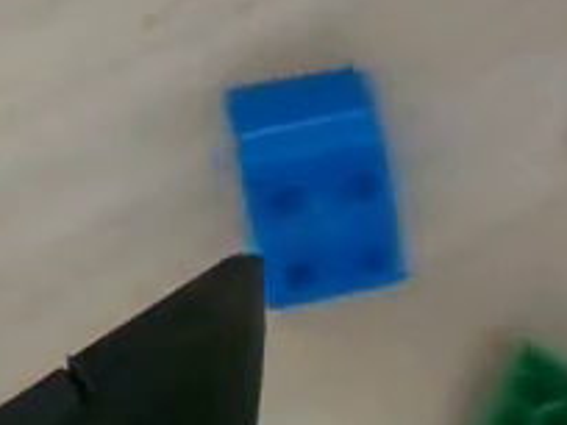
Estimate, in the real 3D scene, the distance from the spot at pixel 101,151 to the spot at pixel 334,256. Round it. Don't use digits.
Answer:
six centimetres
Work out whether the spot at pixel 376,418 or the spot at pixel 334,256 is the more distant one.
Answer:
the spot at pixel 376,418
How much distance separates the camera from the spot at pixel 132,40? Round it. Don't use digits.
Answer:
twenty-one centimetres
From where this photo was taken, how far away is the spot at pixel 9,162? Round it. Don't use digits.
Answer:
twenty-one centimetres
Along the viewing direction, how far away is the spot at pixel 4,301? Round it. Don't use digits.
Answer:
twenty-two centimetres
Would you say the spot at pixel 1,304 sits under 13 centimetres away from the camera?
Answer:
no
